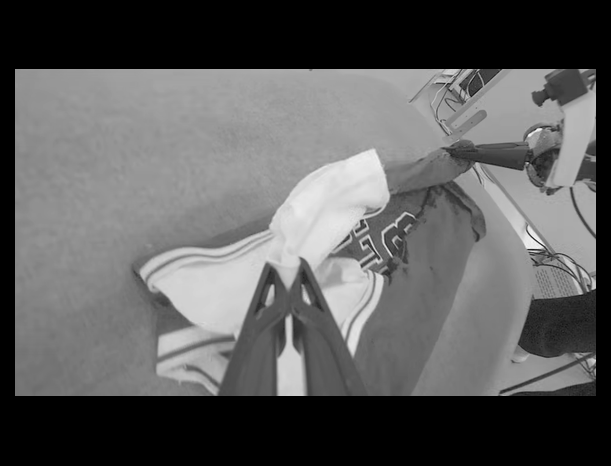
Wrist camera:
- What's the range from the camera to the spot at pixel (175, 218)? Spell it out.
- Twenty-one centimetres
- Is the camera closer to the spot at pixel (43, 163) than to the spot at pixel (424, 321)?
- Yes
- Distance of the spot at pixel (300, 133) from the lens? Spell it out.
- Thirty-four centimetres
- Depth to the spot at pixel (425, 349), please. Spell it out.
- Twenty-five centimetres
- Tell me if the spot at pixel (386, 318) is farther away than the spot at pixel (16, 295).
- Yes
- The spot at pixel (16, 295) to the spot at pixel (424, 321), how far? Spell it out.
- Twenty-eight centimetres
